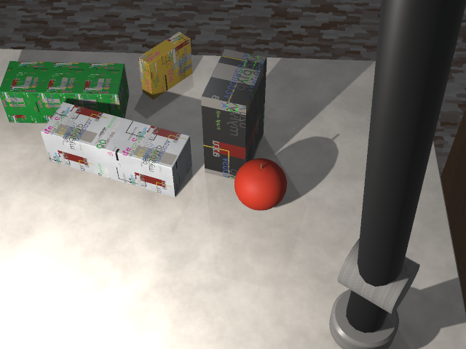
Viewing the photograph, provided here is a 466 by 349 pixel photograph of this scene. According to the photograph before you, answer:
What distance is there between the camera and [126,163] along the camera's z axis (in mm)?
985

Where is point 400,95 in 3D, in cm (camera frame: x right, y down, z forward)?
(11.0, -5.2, 44.6)

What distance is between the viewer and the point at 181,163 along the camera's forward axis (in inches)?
39.06

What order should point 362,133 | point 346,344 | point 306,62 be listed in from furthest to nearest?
point 306,62
point 362,133
point 346,344

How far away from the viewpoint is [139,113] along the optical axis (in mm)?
1118

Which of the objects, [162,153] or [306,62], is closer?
[162,153]

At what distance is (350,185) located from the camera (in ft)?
3.347

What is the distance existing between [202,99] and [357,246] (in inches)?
11.86

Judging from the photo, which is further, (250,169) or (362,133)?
(362,133)

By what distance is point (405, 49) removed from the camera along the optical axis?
40.8cm

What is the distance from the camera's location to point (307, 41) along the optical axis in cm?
238.3

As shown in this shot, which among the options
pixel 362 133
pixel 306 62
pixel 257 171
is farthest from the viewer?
pixel 306 62

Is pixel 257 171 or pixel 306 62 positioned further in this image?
pixel 306 62

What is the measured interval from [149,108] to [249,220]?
0.279 m

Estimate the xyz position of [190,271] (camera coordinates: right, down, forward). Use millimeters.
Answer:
(-58, 132, 925)

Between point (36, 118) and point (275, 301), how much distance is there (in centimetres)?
49.3

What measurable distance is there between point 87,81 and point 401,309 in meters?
0.579

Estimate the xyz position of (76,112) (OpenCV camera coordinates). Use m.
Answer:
(-0.235, -0.094, 1.025)

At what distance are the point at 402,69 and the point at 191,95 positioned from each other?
0.745m

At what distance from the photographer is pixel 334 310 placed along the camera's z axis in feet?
2.784

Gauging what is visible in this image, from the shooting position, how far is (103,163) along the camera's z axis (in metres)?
1.005

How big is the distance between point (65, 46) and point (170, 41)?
1362 millimetres

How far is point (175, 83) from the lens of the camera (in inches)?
45.60
